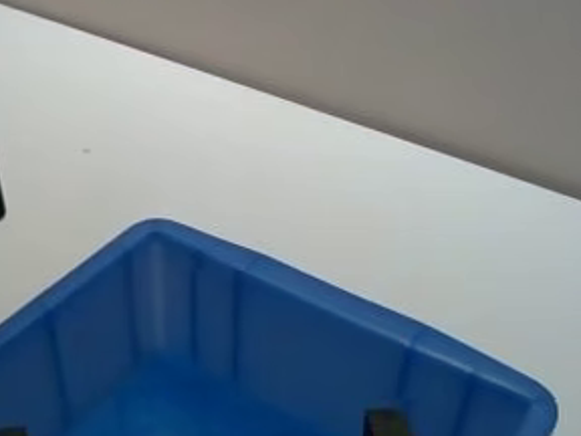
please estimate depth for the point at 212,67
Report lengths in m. 0.601 m
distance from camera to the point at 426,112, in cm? 53.3 cm
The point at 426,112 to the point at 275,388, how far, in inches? 10.2 in
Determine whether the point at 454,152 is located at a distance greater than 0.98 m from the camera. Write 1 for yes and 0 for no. 0
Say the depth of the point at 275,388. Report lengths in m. 0.337 m
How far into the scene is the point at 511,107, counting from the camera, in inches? 19.8 in
